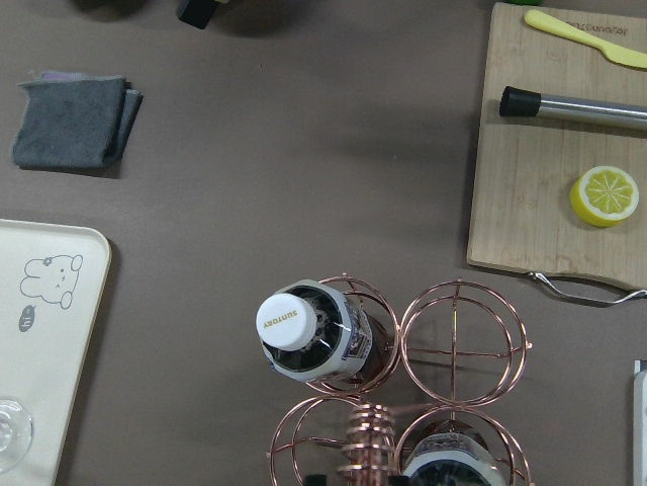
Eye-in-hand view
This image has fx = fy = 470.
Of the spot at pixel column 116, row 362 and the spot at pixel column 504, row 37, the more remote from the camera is the spot at pixel column 504, row 37.
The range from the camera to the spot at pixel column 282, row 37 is 589 millimeters.
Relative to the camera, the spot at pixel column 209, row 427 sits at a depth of 458 millimeters.
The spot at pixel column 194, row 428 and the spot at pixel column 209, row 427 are 15 millimeters apart.
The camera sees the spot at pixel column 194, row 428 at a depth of 459 millimeters.
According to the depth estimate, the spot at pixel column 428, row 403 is 454 millimeters from the camera.
